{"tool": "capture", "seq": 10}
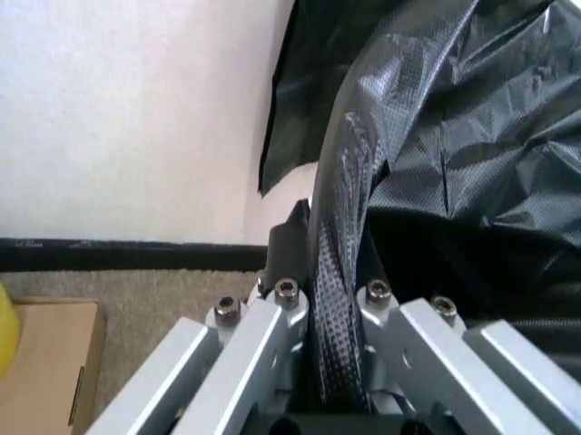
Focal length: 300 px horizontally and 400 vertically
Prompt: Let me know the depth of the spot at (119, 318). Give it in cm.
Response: ~45.6 centimeters

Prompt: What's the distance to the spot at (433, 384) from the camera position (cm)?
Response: ~6.7 centimeters

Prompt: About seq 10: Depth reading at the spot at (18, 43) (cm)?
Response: ~28.7 centimeters

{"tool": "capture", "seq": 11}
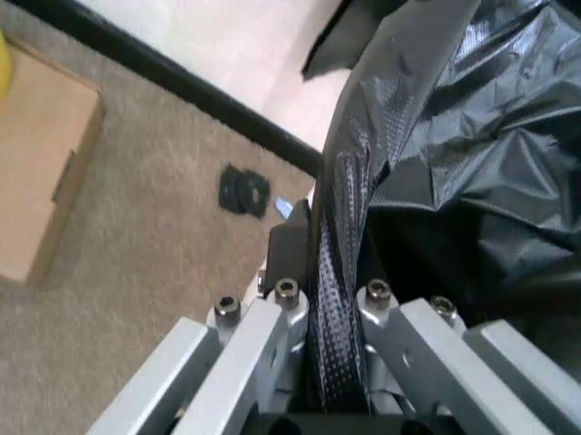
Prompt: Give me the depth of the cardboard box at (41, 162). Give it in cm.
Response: ~32.0 centimeters

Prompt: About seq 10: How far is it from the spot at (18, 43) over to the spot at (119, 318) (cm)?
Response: ~30.0 centimeters

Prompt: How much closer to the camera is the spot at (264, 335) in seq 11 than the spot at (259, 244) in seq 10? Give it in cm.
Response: 47.0 centimeters

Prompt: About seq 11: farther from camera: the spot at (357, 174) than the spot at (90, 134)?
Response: No

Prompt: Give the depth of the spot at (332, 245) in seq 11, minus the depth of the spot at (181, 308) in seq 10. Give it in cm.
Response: -40.2 centimeters

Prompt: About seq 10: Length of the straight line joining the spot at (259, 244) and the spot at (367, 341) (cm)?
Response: ~46.2 centimeters

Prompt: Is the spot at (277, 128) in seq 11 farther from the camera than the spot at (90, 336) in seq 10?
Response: Yes

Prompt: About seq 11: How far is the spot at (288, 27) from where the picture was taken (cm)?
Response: ~36.6 centimeters

